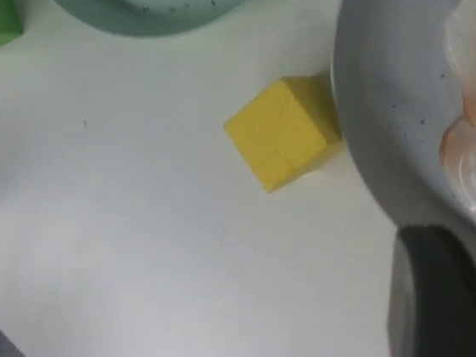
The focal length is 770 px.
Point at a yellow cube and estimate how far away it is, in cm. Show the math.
Position in the image: (283, 129)
Edge pixels: (244, 159), (333, 99)
Size in pixels = √((333 − 244)² + (159 − 99)²) = 107 px
Actual size ≈ 4.7 cm
Distance = focal length × actual size / size in pixels = 770 × 4.7 / 107 = 33.8 cm
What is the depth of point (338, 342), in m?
0.337
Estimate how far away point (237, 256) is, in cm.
36.0
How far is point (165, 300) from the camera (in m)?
0.380
